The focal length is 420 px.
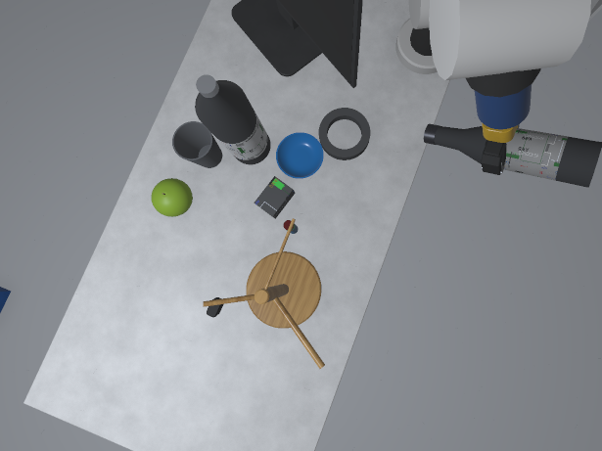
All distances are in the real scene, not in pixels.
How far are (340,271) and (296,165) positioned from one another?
24.9cm

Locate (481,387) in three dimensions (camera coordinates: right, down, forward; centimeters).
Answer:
(70.0, 63.0, 159.9)

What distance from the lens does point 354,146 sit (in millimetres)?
891

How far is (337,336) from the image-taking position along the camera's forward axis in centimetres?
87.6

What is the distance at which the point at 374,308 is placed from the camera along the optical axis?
167.2cm

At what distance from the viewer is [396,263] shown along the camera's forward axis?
5.514ft

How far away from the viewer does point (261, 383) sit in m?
0.882

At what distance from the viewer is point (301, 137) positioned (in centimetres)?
91.3

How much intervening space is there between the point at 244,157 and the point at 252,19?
347 mm

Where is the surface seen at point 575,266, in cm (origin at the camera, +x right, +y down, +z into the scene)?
(110.3, 16.7, 160.7)

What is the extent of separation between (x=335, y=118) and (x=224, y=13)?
1.224ft

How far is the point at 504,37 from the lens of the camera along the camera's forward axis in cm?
33.3

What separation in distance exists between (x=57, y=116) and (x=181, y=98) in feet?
4.021

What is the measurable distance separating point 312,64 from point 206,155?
33.3cm

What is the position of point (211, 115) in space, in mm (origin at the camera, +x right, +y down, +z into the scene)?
(-142, -176, 680)

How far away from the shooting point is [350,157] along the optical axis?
892 millimetres

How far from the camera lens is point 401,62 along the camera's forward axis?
917 mm
